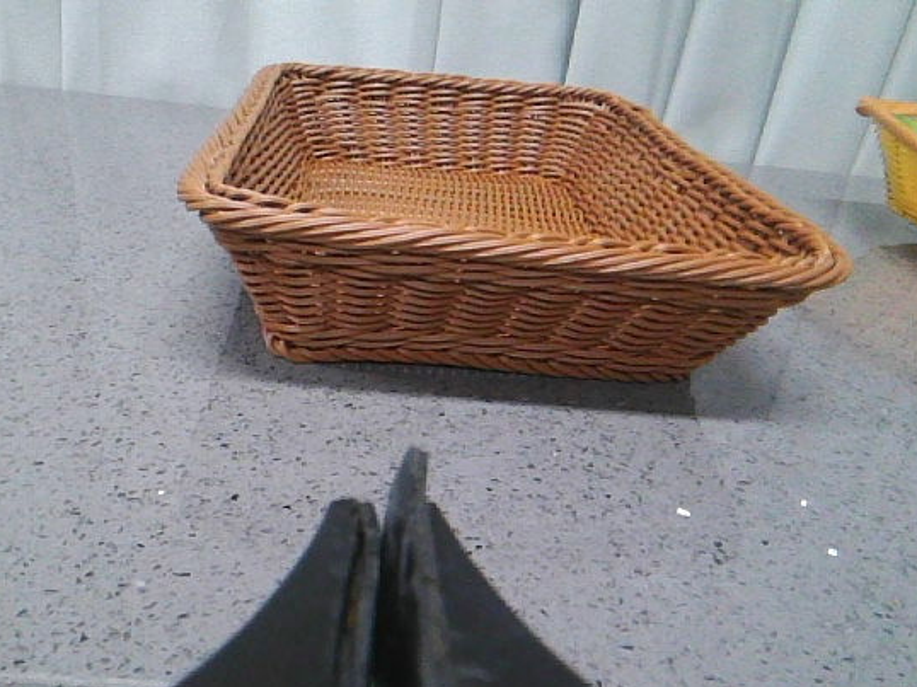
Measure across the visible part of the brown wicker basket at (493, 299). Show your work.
Real size: about 23.2 cm
Edges: (188, 206), (833, 242)
Size in the image = sqrt((833 - 188)^2 + (242 - 206)^2) = 646 px
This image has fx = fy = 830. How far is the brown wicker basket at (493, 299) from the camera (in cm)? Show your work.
Distance = focal length * real size / size in the image = 830 * 23.2 / 646 = 29.8 cm
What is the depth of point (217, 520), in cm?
23.4
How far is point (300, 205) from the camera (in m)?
0.272
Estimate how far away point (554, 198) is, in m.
0.547
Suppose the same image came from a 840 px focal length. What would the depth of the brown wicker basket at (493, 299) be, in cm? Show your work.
Distance = focal length * real size / size in the image = 840 * 23.2 / 646 = 30.2 cm
